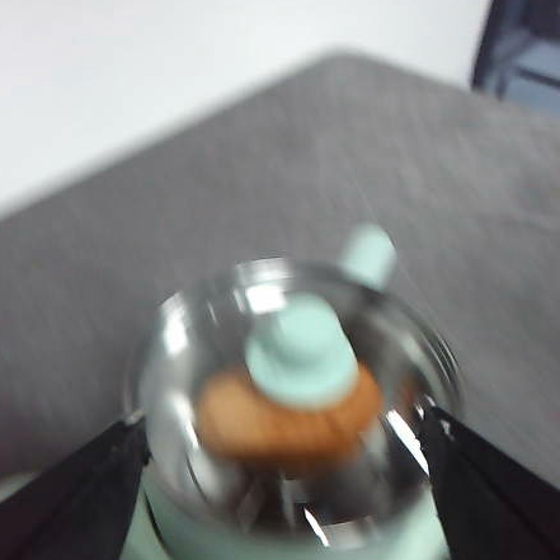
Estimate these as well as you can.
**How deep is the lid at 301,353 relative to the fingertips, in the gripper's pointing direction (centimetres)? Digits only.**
10.9

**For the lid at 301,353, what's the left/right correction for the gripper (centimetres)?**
0.6 to the right

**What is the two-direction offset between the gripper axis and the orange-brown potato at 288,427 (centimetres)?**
0.1 to the right / 8.0 down

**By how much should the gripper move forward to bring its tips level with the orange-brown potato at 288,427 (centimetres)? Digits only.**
12.0

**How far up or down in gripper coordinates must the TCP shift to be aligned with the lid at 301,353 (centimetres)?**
3.7 down

